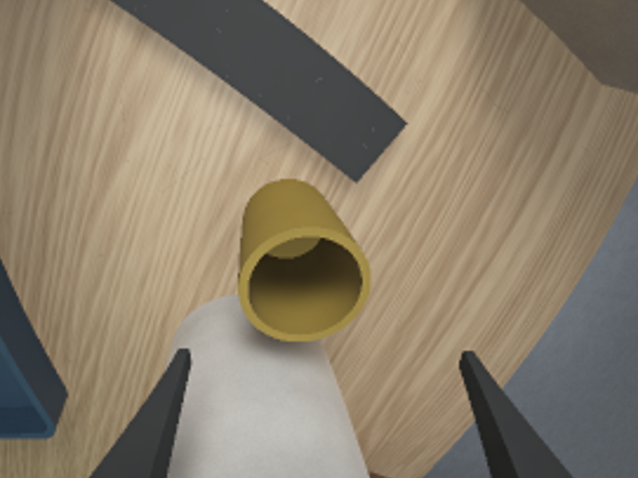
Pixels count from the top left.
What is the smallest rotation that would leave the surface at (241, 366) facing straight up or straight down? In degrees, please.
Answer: 88 deg
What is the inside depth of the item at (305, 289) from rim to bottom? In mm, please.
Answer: 53 mm
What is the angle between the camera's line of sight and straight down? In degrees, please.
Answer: 28 deg
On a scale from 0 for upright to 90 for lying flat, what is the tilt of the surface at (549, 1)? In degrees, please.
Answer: 0 deg
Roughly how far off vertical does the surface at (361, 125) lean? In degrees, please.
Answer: 90 deg
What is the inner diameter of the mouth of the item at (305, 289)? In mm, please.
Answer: 38 mm
